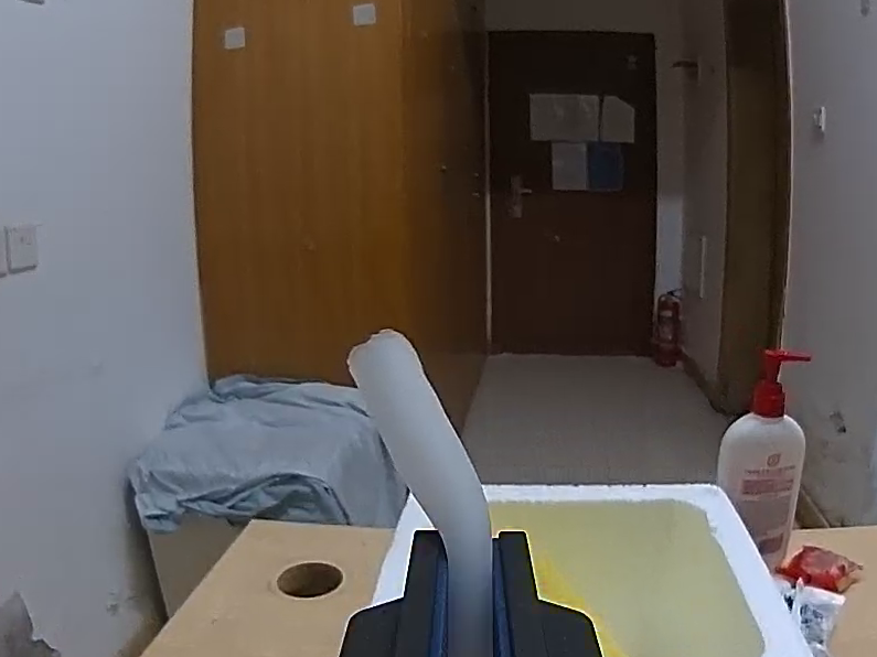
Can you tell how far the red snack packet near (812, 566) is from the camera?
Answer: Approximately 0.516 metres
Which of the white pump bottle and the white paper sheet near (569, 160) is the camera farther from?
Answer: The white paper sheet
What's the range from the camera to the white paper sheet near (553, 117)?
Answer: Approximately 3.977 metres
